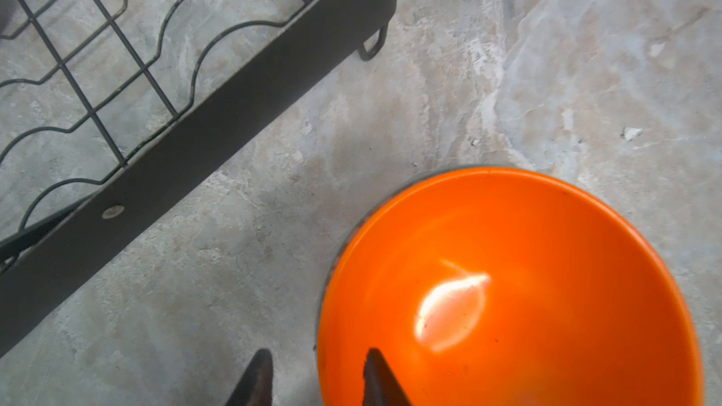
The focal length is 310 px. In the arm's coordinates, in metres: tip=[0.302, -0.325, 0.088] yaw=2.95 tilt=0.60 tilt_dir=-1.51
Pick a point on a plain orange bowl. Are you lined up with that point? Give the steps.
Plain orange bowl: pixel (514, 299)
Spot straight below the gripper: (318, 358)
Gap right in the image ≈ 0.079 m
Gap up in the image ≈ 0.010 m
Image right, in the arm's axes = (cos(yaw), sin(yaw)) = (cos(2.95), sin(2.95)) = (-0.982, 0.190)
Image up, in the arm's axes = (-sin(yaw), cos(yaw)) = (-0.190, -0.982)
Move = gap right × image right + gap up × image up = 0.079 × (-0.982, 0.190) + 0.010 × (-0.190, -0.982) = (-0.079, 0.005) m
Goal = tip + move = (0.302, -0.325) + (-0.079, 0.005) = (0.223, -0.320) m
Length of the move = √((-0.079)² + 0.005²) = 0.079 m
Lined up (within 0.02 m)? 0.079 ≥ 0.02, so no
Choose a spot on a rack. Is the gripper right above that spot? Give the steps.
Rack: pixel (129, 73)
Spot straight below the gripper: (318, 358)
Gap right in the image ≈ -0.129 m
Gap up in the image ≈ 0.130 m
Image right, in the arm's axes = (cos(yaw), sin(yaw)) = (cos(2.95), sin(2.95)) = (-0.982, 0.190)
Image up, in the arm's axes = (-sin(yaw), cos(yaw)) = (-0.190, -0.982)
Move = gap right × image right + gap up × image up = -0.129 × (-0.982, 0.190) + 0.130 × (-0.190, -0.982) = (0.102, -0.152) m
Goal = tip + move = (0.302, -0.325) + (0.102, -0.152) = (0.404, -0.477) m
Length of the move = √(0.102² + (-0.152)²) = 0.183 m
Lined up (within 0.02 m)? 0.183 ≥ 0.02, so no
